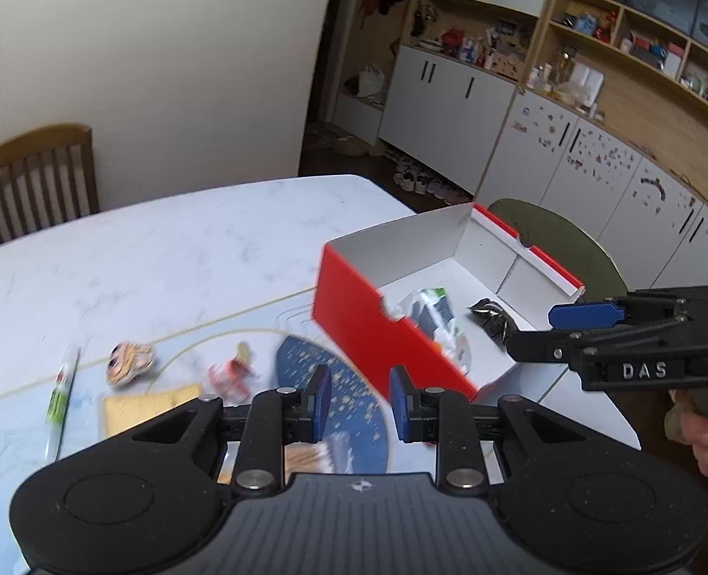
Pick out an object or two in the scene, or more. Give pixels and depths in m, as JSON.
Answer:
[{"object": "green tube", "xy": [61, 395], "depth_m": 0.258}]

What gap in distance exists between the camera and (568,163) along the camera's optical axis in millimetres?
1616

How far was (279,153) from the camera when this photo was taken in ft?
4.62

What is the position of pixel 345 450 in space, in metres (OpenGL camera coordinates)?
(-0.008, -0.150, -0.305)

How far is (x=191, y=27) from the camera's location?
0.83 metres

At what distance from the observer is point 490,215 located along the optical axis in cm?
49.8

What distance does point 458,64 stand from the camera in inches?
75.72

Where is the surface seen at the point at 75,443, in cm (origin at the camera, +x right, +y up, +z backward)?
(-27.0, -15.0, -24.3)

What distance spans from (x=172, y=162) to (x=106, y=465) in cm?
131.9

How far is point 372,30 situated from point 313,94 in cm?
81.5

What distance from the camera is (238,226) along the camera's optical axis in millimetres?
536

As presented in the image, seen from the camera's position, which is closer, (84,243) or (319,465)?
(319,465)

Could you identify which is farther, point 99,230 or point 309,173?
point 309,173

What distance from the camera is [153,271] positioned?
430 mm

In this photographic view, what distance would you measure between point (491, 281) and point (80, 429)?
1.903 feet

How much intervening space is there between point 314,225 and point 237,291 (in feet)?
0.63

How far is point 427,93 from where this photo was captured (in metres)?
2.19

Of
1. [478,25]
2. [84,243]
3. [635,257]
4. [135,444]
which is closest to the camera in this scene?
[135,444]
